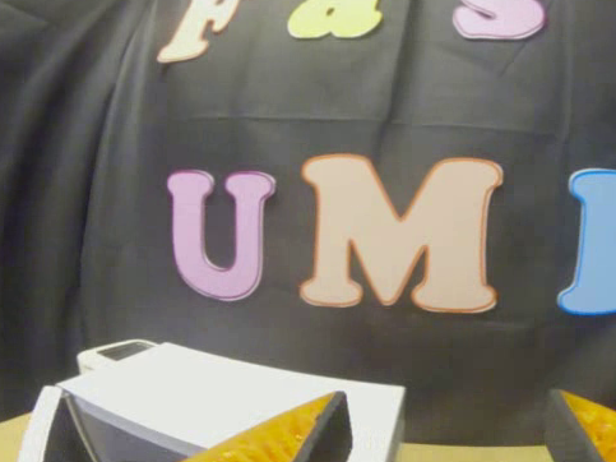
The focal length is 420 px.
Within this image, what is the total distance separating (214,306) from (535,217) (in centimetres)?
69.1

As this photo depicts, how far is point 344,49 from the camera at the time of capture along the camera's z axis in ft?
2.583

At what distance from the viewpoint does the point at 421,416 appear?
71.1cm

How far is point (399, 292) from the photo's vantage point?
0.726 meters

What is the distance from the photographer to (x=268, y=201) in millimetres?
832

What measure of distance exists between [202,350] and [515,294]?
2.288 feet

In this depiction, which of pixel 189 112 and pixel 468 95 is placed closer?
pixel 468 95

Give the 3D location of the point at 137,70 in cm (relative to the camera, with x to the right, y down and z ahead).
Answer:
(-51.4, -47.1, 98.7)

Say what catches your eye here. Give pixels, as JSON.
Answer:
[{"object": "microwave", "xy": [236, 407]}]

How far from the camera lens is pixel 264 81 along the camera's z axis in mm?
852

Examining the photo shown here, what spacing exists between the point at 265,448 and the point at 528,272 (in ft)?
2.173

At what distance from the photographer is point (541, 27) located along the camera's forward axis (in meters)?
0.623

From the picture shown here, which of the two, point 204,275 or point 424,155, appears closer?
point 424,155

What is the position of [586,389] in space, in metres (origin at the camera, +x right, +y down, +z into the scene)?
(0.499, 0.361, 0.591)

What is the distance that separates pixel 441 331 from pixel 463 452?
0.968 feet

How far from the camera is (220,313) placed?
87.8cm

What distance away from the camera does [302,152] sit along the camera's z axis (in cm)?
80.7

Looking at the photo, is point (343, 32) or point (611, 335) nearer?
point (611, 335)
